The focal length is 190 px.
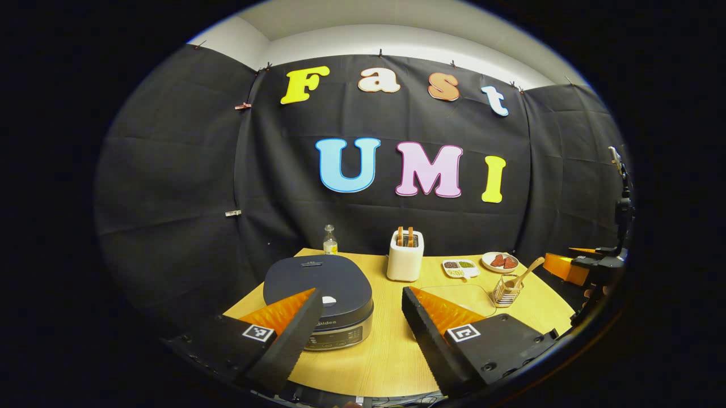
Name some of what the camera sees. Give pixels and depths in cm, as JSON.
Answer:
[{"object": "chopstick holder", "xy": [503, 290], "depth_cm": 35.8}]

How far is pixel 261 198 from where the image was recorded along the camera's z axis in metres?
0.924

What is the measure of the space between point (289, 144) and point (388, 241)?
80.4 centimetres

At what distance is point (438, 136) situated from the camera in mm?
792

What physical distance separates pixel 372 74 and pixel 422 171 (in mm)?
712

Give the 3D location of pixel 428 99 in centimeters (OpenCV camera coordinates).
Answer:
(35.4, -66.2, 76.7)

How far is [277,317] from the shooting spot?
8.7 cm

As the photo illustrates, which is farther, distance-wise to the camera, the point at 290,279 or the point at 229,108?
the point at 229,108

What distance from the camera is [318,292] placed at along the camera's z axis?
134mm

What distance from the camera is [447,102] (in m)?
0.753

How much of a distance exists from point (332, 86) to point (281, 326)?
1137 mm

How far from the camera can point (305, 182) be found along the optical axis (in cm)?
91.7

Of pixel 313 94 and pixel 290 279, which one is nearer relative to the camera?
pixel 290 279

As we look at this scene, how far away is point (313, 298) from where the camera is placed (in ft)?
0.396

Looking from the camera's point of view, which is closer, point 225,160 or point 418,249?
point 418,249

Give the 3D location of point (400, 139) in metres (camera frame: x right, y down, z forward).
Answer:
(0.187, -0.381, 0.828)

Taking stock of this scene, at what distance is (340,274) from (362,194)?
0.569 m

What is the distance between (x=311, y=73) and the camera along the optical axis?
793 millimetres
